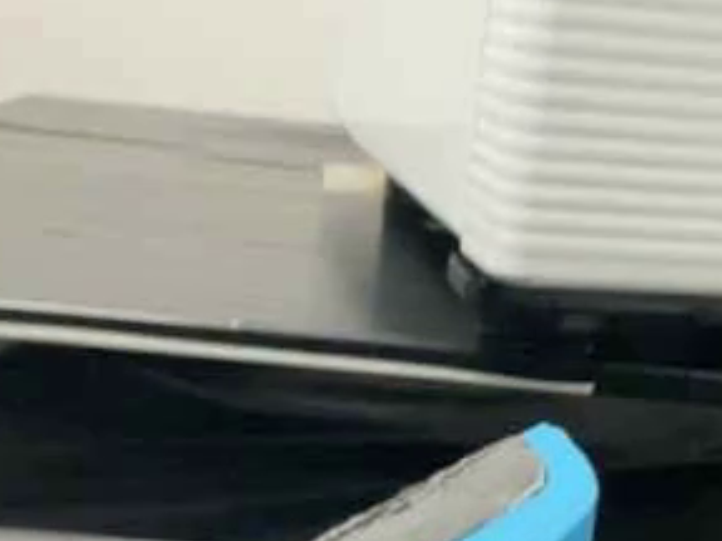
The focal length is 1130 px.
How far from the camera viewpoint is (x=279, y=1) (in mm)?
1120

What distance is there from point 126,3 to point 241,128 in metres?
0.33

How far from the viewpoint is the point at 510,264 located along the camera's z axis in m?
0.33

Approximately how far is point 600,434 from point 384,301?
0.34m

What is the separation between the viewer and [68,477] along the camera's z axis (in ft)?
2.15

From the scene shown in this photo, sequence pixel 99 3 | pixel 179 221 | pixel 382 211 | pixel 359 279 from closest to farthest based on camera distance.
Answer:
pixel 359 279 < pixel 179 221 < pixel 382 211 < pixel 99 3

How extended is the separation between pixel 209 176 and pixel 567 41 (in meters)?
0.39

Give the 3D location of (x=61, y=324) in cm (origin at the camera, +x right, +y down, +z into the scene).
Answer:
(-10.8, 2.0, 41.0)

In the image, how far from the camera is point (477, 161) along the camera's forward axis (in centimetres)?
34.7

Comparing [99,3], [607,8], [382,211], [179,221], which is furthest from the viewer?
[99,3]

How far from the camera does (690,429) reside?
748mm

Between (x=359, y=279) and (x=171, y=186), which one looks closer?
(x=359, y=279)

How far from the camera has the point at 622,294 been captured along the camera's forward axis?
34.7cm

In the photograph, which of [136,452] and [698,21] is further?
[136,452]

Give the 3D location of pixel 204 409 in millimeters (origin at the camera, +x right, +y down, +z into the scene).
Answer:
(-103, 91, 740)

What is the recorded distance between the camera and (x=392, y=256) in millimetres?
526

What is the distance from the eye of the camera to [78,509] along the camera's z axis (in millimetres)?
624

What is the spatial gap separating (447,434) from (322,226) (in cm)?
21.9

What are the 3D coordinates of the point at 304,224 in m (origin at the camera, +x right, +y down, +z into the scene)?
(-0.029, -0.024, 0.579)

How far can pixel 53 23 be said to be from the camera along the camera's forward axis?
3.738ft

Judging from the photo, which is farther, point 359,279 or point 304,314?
point 359,279

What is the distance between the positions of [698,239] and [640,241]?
18mm

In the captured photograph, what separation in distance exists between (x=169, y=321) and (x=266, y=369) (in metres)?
0.41
